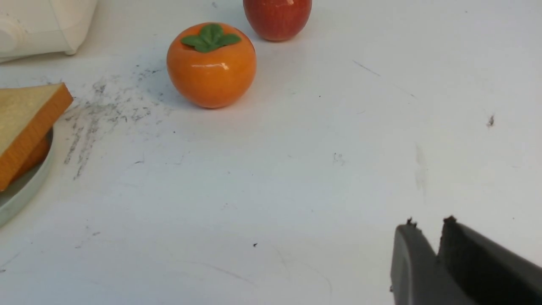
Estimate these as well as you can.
1. Distance from camera: which is greater, pixel (263, 192) or pixel (277, 141)?
[A] pixel (277, 141) [B] pixel (263, 192)
A
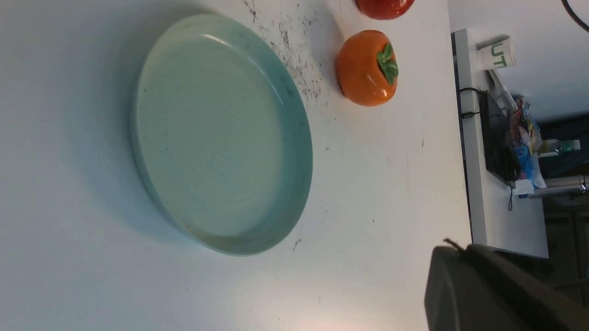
2. Distance from camera: which is greater, pixel (212, 162) or pixel (468, 124)?
[A] pixel (468, 124) [B] pixel (212, 162)
A
